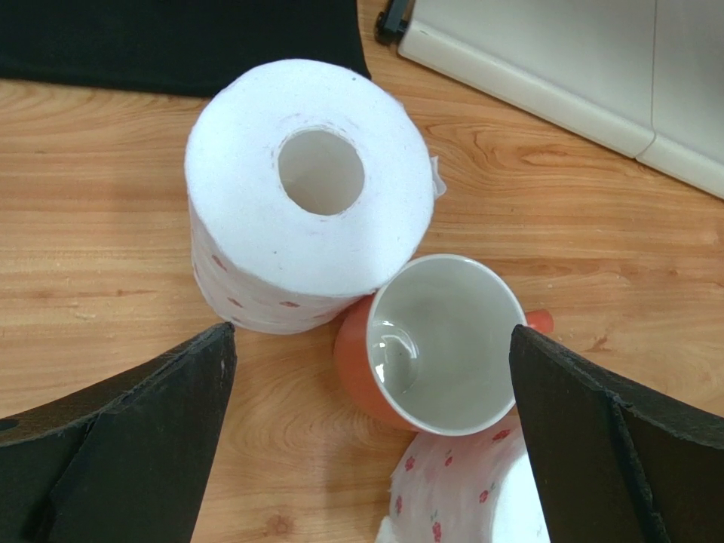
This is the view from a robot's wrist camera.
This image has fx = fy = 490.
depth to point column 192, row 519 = 0.114 meters.
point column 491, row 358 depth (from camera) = 0.250 meters.
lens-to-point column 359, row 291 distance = 0.199 meters.
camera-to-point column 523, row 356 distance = 0.135 meters.
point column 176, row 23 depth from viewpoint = 0.319 meters.
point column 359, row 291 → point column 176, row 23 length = 0.238 meters.
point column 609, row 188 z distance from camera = 0.413 meters.
